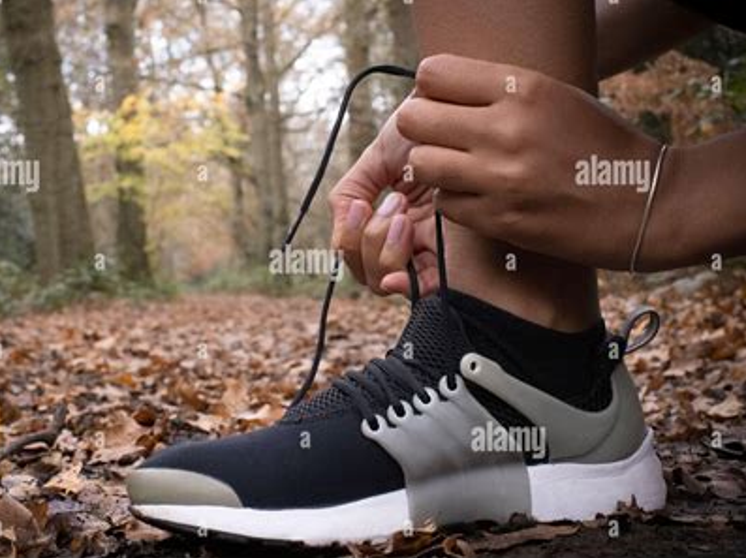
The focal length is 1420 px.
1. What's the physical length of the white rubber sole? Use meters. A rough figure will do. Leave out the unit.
0.27
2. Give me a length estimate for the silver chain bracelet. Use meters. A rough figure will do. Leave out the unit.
0.07
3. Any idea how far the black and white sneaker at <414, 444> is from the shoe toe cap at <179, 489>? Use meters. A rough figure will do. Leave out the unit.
0.12
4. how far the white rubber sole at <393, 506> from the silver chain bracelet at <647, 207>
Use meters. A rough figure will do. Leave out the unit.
0.20
